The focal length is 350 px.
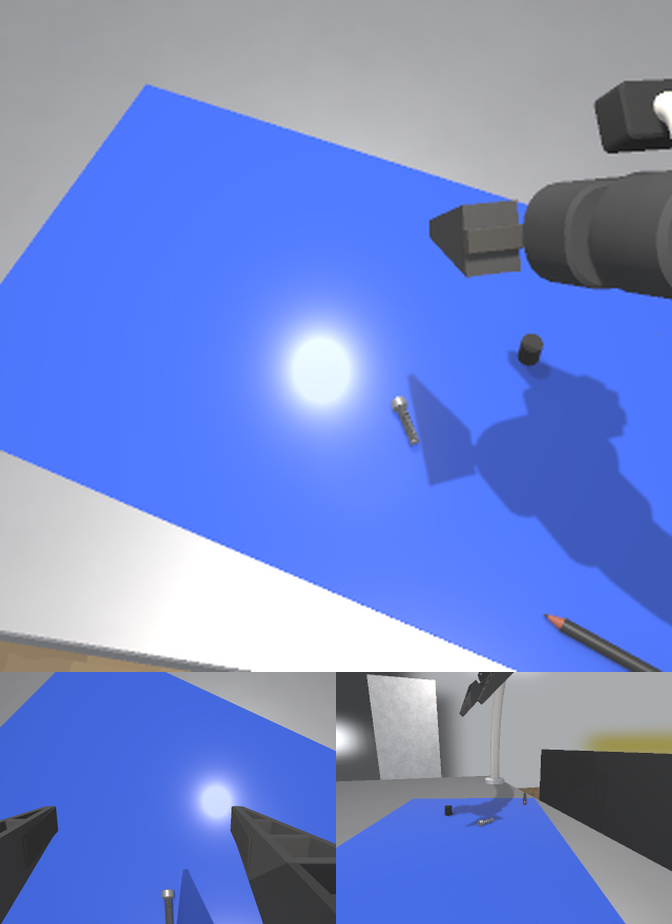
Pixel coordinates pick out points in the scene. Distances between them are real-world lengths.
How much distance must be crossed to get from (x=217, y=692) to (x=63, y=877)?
0.302 metres

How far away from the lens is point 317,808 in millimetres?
369

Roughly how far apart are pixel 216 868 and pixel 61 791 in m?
0.224

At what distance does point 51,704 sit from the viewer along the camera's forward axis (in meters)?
0.525

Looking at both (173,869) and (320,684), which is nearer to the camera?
(173,869)

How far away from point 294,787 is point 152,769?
6.57 inches

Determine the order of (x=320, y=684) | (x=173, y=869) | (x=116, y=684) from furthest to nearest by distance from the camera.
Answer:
1. (x=116, y=684)
2. (x=320, y=684)
3. (x=173, y=869)

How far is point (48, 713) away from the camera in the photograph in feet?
1.703

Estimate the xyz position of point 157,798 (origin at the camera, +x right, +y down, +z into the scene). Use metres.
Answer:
(-0.013, 0.000, 0.418)

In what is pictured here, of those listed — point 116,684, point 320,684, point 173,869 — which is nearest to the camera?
point 173,869

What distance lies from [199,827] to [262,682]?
212 millimetres

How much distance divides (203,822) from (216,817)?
0.053ft

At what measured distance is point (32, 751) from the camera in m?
0.494

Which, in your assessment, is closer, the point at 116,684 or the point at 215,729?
the point at 215,729

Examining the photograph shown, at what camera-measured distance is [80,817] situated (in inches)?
16.96

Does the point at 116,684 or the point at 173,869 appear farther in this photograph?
the point at 116,684

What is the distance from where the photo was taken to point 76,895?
15.33 inches

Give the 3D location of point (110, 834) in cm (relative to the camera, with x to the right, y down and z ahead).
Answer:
(-6.7, 4.3, 41.1)

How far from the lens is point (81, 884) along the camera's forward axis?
0.393 meters

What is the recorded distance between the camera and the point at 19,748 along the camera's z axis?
0.502m

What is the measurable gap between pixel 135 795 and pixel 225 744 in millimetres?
126

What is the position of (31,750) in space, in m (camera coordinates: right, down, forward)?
(-0.194, -0.067, 0.495)

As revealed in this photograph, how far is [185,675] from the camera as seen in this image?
489 millimetres
